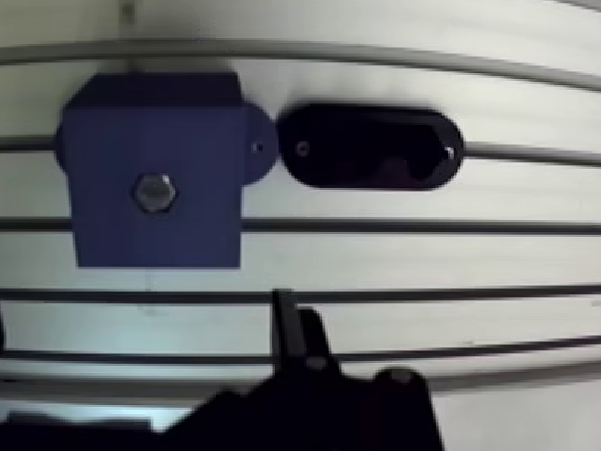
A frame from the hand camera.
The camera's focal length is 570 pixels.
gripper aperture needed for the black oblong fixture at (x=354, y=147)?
about 4.4 centimetres
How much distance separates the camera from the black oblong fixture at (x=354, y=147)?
about 28.0 centimetres
